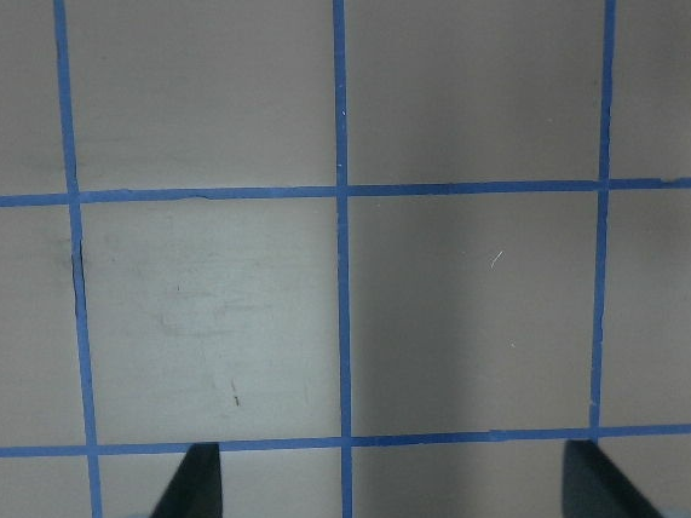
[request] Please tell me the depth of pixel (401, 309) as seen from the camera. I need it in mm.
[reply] approx. 524 mm
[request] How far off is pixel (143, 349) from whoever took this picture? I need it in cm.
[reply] approx. 52.1 cm
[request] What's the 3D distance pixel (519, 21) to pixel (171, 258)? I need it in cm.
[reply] approx. 37.8 cm
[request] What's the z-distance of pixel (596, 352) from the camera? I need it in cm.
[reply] approx. 53.4 cm
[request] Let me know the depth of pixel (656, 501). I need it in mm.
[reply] approx. 556 mm
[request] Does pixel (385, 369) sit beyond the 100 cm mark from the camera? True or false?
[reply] false
